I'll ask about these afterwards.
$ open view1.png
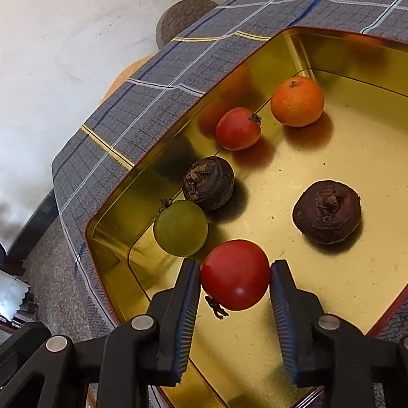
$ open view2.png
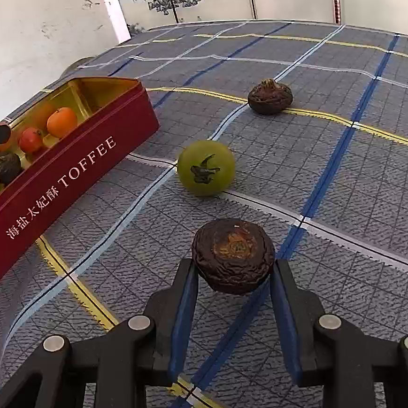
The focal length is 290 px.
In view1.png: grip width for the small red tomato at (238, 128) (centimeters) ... 3.5
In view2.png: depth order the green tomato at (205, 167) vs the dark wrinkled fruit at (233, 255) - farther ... green tomato
